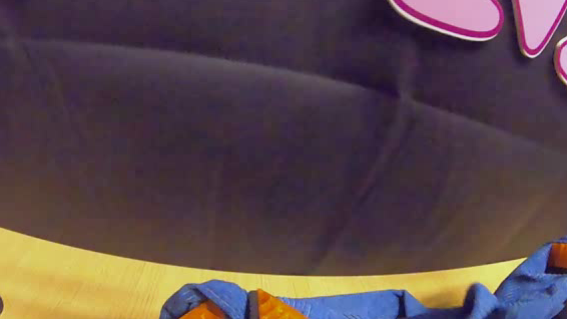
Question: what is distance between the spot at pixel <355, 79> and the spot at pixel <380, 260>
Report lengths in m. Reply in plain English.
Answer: The real-world distance between the spot at pixel <355, 79> and the spot at pixel <380, 260> is approximately 0.23 metres.

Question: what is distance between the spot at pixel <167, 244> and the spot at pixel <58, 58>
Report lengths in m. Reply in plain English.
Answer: The real-world distance between the spot at pixel <167, 244> and the spot at pixel <58, 58> is approximately 0.23 metres.

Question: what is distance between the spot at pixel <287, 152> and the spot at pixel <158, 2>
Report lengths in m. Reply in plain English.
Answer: The real-world distance between the spot at pixel <287, 152> and the spot at pixel <158, 2> is approximately 0.16 metres.

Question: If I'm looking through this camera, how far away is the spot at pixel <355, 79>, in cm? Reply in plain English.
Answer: Measured from the camera, the spot at pixel <355, 79> is 23 centimetres away.

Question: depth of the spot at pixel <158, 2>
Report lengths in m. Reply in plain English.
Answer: The camera sees the spot at pixel <158, 2> at a depth of 0.19 metres.

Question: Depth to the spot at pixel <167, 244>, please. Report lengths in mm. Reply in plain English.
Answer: The distance from the camera to the spot at pixel <167, 244> is 304 millimetres.

